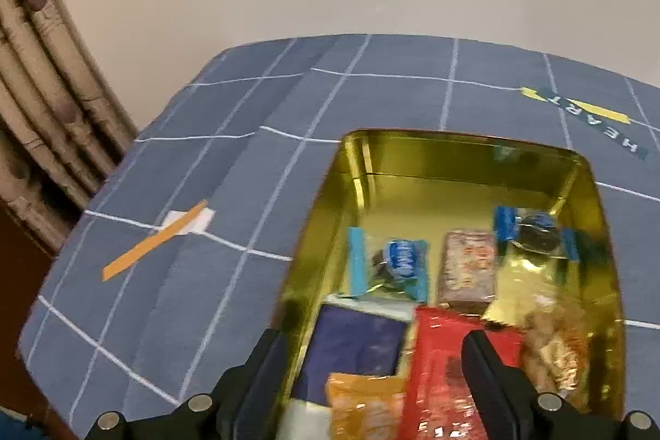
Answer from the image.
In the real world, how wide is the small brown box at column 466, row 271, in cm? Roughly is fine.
3cm
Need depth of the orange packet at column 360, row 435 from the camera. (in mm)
141mm
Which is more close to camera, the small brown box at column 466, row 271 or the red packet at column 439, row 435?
The red packet
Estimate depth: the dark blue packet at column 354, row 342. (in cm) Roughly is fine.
18cm
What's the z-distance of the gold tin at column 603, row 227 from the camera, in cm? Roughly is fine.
17cm
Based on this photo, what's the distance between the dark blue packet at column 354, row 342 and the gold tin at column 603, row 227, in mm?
162mm
